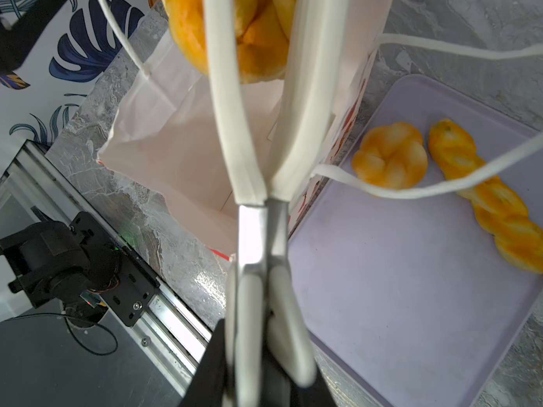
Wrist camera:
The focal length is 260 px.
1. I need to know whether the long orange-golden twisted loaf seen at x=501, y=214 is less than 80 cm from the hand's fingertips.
Yes.
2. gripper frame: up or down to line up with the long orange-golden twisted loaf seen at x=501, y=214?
Down.
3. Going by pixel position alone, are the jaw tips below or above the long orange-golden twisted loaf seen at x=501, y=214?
Below.
